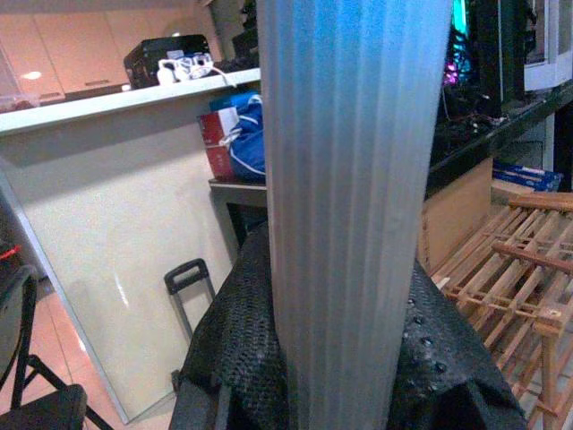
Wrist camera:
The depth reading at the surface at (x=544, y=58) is 1.252m.
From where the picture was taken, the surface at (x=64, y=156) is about 1.000m away.
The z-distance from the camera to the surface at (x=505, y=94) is 1.027m.
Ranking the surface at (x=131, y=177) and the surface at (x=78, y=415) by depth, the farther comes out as the surface at (x=131, y=177).
